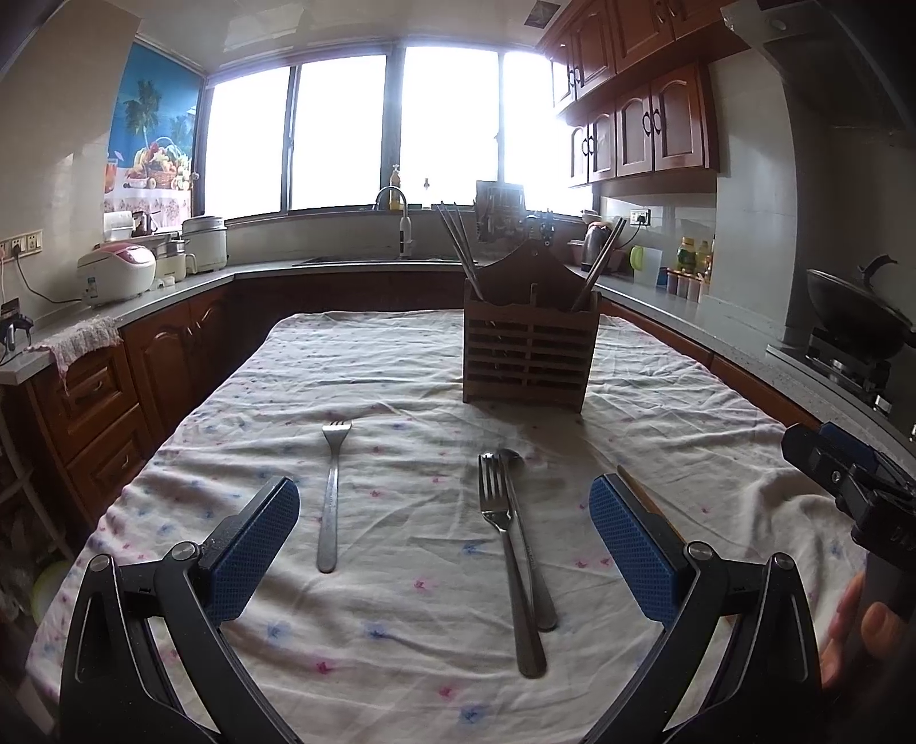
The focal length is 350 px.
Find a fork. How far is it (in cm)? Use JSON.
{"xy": [491, 471], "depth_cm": 28.5}
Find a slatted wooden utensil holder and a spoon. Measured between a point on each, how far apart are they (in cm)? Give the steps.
Slatted wooden utensil holder: pixel (529, 349), depth: about 37.2 cm
Spoon: pixel (545, 616), depth: about 16.1 cm
Gap in the image plane: about 16.8 cm
Depth gap = 37.2 - 16.1 = 21.1 cm
Total distance = sqrt(gap in the image plane^2 + depth gap^2) = sqrt(16.8^2 + 21.1^2) = 27.0 cm
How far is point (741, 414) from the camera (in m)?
0.362
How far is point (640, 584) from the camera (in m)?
0.066
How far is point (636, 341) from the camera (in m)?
0.648
